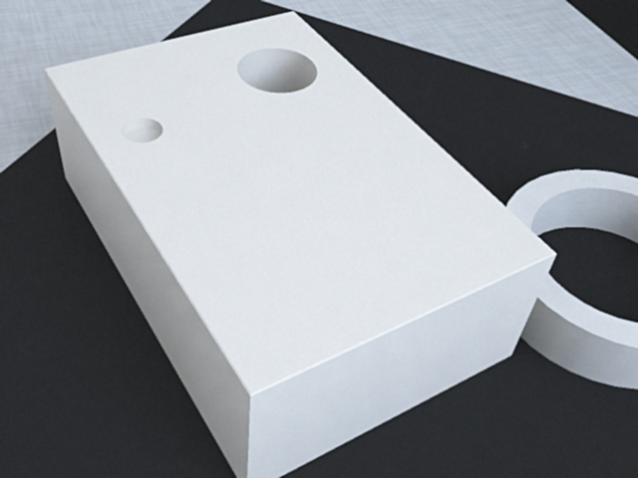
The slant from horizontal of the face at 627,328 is 0 deg.
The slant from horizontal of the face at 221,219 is 0 deg.
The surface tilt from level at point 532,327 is 90 deg.
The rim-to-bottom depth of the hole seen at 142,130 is 0.005 m.
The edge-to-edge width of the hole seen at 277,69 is 0.033 m.
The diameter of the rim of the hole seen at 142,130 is 0.015 m.
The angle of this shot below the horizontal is 45 deg.
